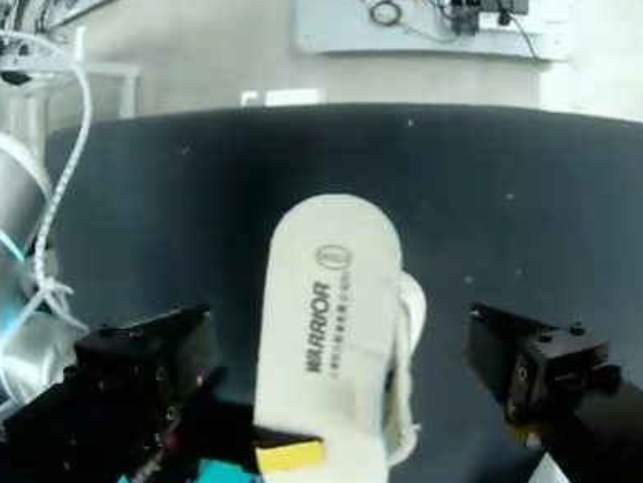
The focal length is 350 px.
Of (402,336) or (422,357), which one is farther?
(422,357)

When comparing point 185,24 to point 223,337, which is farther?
point 185,24

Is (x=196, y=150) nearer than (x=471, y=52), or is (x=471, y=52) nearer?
(x=196, y=150)

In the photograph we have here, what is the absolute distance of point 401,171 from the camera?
27.2 centimetres

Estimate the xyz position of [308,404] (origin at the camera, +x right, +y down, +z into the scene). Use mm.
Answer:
(-8, 92, 183)

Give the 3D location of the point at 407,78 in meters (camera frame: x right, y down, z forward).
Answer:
(0.246, -0.458, 0.900)

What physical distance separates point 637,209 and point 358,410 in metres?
0.273

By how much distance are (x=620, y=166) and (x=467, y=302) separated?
179 mm

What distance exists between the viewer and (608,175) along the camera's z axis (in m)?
0.212

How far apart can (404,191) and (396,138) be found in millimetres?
43

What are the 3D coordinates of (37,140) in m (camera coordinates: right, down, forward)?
(-1.763, -0.533, 1.568)

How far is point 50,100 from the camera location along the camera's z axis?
4.849 ft

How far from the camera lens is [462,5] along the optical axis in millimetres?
674

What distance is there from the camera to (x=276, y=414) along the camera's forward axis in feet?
0.617

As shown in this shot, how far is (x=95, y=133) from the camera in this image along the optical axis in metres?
0.391

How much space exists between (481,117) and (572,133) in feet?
0.259

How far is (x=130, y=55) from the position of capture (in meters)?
1.220

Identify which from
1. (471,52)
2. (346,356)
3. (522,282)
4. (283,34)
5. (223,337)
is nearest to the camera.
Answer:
(346,356)

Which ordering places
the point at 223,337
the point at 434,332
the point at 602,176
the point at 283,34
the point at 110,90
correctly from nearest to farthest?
the point at 602,176, the point at 434,332, the point at 223,337, the point at 283,34, the point at 110,90

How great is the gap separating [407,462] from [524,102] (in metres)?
0.918

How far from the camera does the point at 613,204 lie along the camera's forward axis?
21.6 centimetres

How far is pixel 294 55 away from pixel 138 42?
2.574ft

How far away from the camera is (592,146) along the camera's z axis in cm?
21.1
